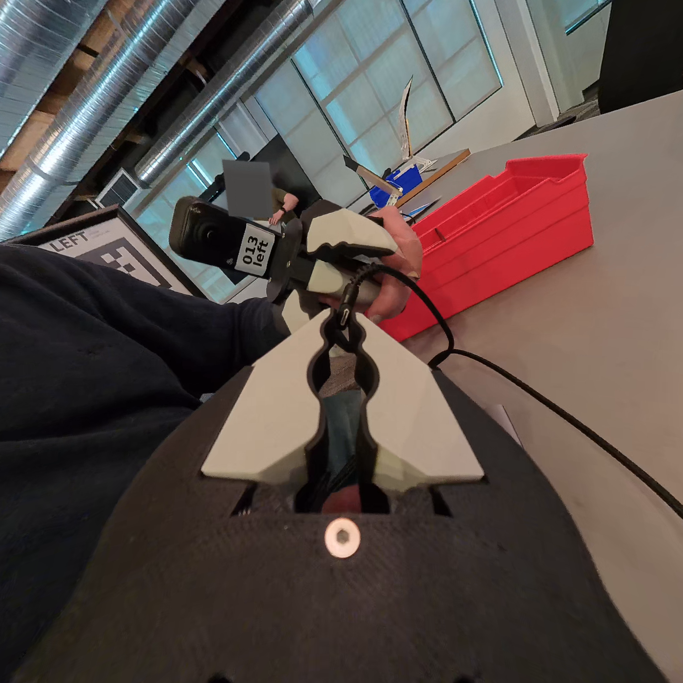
How far from the camera would you say the surface at (99, 99) is? No need to be exact.

About 8 ft.

I want to know how far the surface at (15, 42) is from the camera. No need to be exact.

6 ft or so.

Looking at this photo, what's the depth of the surface at (493, 61)? No need to be exact.

The surface at (493, 61) sits about 13 ft away.

Is the surface at (602, 437) out past 0.2 ft from the camera? Answer yes or no.

Yes.

What's the 3D distance the surface at (15, 42) to the surface at (44, 630)? No need to be exact.

About 11 ft, straight-line.

Please give distance of the surface at (142, 111) from the surface at (99, 99). No need to be exact.

I get 4 ft.

